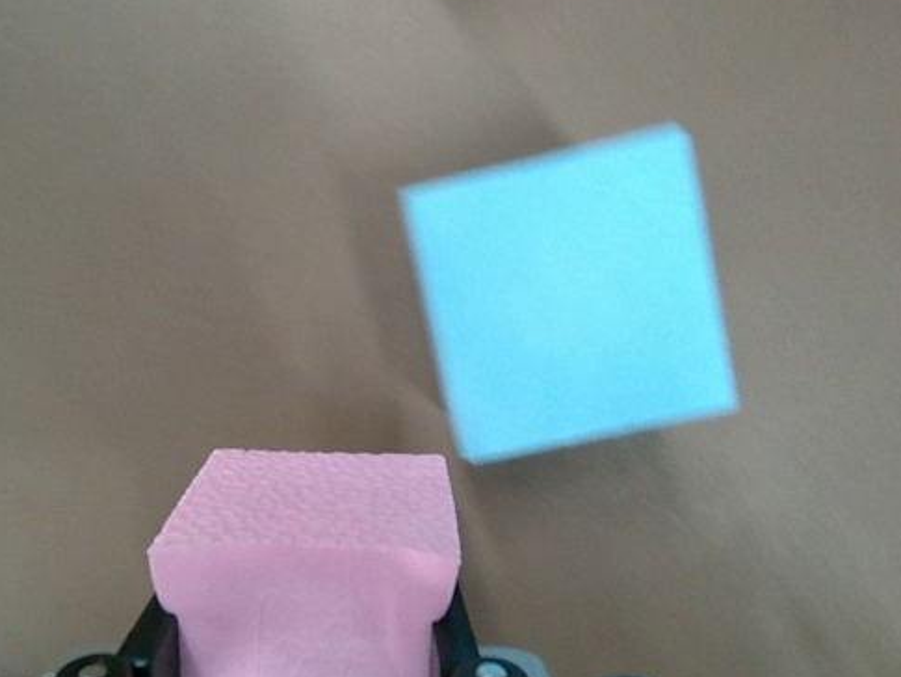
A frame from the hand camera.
The light blue block @ x=565, y=268: how wide in cm? Tell me briefly.
The light blue block @ x=565, y=268 has a width of 5.9 cm.
Work out how far the light blue block @ x=565, y=268 is from the camera's viewpoint. Answer in cm. Tell me briefly.
From the lens, the light blue block @ x=565, y=268 is about 14.9 cm away.
